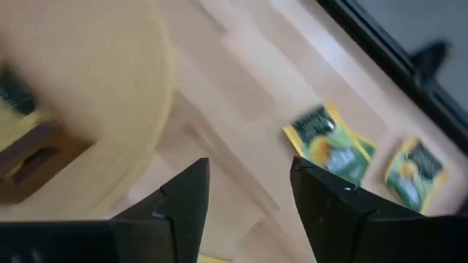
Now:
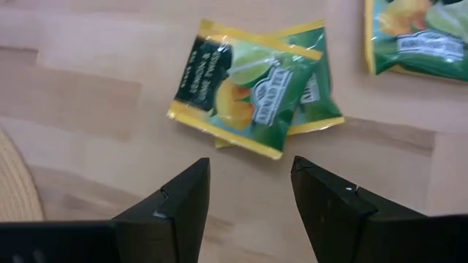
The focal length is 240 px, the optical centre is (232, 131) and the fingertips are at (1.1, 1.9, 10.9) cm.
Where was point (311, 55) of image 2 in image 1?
[366, 156]
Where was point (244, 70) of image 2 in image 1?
[335, 139]
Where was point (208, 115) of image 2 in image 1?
[304, 146]
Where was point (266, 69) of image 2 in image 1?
[345, 146]
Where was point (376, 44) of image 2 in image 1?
[391, 172]
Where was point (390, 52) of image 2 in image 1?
[394, 180]
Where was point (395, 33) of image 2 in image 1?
[400, 175]
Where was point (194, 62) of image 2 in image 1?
[313, 116]
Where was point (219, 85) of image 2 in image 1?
[319, 136]
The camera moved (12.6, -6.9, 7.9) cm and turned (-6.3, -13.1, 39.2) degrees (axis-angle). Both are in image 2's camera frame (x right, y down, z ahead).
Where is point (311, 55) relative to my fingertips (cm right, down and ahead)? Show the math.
Same point in image 1: (366, 156)
Lens distortion: small
With the camera's turn undone = (366, 156) rotated by (6.3, 13.1, -39.2) degrees = (421, 5)
Disparity in x = 421 − 311 = 110 px
Pixels from centre = 421 − 232 = 189 px
Depth = (focal length × move right − pixels from centre × move ahead) ÷ disparity = (240 × 12.6 − 189 × 7.9) ÷ 110 = (3024 − 1493.1) ÷ 110 = 1530.9 ÷ 110 = 13.9 cm
Right of the camera = (x − centre x) × depth ÷ focal length = (311 − 232) × 13.9 ÷ 240 = 4.6 cm
Down from the camera = (y − centre y) × depth ÷ focal length = (55 − 131) × 13.9 ÷ 240 = -4.4 cm
Offset = (right, down, depth) − fingertips = (4.6, -4.4, 13.9) − (1.1, 1.9, 10.9) = (3.5, -6.3, 3.0) cm
Would closing now pinch that exact spot? no
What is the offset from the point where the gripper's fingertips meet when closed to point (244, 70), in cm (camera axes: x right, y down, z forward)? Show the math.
Same point in image 1: (335, 139)
Lens distortion: small
With the camera's turn undone = (335, 139) rotated by (6.3, 13.1, -39.2) degrees = (375, 17)
Disparity in x = 375 − 244 = 131 px
Pixels from centre = 375 − 232 = 143 px
Depth = (focal length × move right − pixels from centre × move ahead) ÷ disparity = (240 × 12.6 − 143 × 7.9) ÷ 131 = (3024 − 1129.7) ÷ 131 = 1894.3 ÷ 131 = 14.5 cm
Right of the camera = (x − centre x) × depth ÷ focal length = (244 − 232) × 14.5 ÷ 240 = 0.7 cm
Down from the camera = (y − centre y) × depth ÷ focal length = (70 − 131) × 14.5 ÷ 240 = -3.7 cm
Offset = (right, down, depth) − fingertips = (0.7, -3.7, 14.5) − (1.1, 1.9, 10.9) = (-0.4, -5.6, 3.6) cm
Would closing now pinch that exact spot? no
